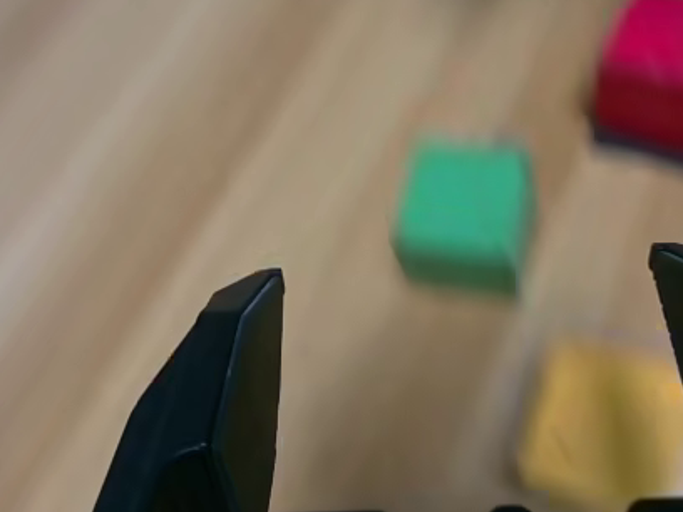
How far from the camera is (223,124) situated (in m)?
0.30

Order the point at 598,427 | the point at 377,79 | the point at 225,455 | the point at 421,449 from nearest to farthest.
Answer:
1. the point at 225,455
2. the point at 598,427
3. the point at 421,449
4. the point at 377,79

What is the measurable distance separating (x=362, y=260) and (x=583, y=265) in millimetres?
82

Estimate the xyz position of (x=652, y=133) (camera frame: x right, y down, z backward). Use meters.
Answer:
(0.115, -0.046, -0.236)

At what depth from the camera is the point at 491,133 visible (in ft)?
0.86

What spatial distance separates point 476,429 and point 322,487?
55 millimetres

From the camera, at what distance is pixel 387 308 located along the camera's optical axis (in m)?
0.24

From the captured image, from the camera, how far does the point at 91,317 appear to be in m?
0.28

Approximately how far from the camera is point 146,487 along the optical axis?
0.07m

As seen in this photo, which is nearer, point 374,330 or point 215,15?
point 374,330

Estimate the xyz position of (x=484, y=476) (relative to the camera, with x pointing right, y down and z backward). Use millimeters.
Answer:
(46, 70, -206)

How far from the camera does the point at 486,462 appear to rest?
0.21 m

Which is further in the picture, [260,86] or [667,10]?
[260,86]

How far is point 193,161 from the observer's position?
0.987ft

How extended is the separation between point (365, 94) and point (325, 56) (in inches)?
1.25

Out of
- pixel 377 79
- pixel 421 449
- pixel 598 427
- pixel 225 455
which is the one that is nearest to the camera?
pixel 225 455

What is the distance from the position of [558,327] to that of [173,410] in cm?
16.8

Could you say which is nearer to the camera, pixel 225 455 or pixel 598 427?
pixel 225 455

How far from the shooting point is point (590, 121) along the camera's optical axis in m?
0.25

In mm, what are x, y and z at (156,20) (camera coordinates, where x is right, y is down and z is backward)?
(-95, -121, -346)

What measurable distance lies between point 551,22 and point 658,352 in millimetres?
151

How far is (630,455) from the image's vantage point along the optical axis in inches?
6.52

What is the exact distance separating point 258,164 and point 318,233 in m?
0.05
